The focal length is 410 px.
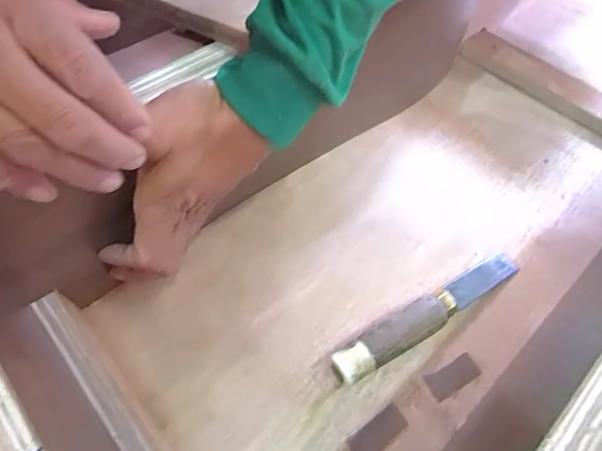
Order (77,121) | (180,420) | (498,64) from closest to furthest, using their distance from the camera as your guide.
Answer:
1. (77,121)
2. (180,420)
3. (498,64)

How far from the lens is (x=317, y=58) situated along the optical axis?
24.6 centimetres

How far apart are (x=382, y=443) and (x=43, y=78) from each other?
0.995 ft

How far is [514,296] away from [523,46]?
1.295 ft

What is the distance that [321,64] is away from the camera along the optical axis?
248 mm

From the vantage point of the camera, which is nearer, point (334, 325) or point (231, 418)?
point (231, 418)

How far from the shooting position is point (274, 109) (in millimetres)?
256

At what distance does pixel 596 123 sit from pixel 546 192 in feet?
0.413

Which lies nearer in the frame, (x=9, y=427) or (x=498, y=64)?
(x=9, y=427)

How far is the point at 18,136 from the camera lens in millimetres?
176

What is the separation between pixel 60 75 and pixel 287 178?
26.3cm

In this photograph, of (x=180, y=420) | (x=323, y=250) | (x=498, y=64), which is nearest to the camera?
(x=180, y=420)

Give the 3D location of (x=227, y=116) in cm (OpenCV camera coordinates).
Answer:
(-4.6, -6.9, 25.4)

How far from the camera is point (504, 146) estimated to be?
0.465m

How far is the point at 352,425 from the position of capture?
300 millimetres

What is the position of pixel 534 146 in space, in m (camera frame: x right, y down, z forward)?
(0.268, -0.090, 0.465)

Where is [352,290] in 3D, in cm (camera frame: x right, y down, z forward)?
(4.6, 5.8, 36.1)

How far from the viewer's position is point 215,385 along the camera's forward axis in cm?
31.0

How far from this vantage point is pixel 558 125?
48.1 cm

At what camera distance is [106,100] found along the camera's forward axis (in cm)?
19.2

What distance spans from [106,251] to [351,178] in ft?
0.823

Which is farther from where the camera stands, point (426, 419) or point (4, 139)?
point (426, 419)

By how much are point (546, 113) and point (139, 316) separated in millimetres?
506
